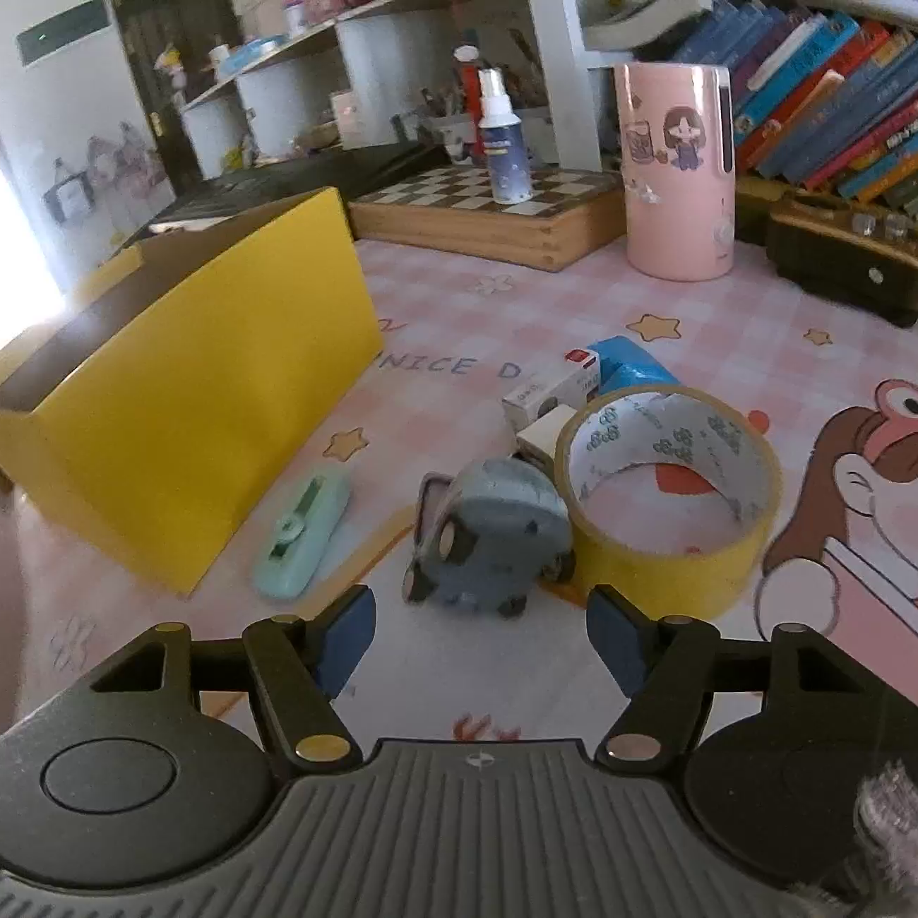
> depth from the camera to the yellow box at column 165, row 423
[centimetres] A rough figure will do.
21 centimetres
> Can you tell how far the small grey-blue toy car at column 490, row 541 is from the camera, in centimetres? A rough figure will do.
16 centimetres
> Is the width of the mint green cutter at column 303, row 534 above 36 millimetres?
nope
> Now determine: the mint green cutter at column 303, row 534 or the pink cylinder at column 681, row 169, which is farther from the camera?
the pink cylinder
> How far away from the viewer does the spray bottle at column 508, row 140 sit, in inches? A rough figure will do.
14 inches
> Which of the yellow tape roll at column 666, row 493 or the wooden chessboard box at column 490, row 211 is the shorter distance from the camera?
the yellow tape roll
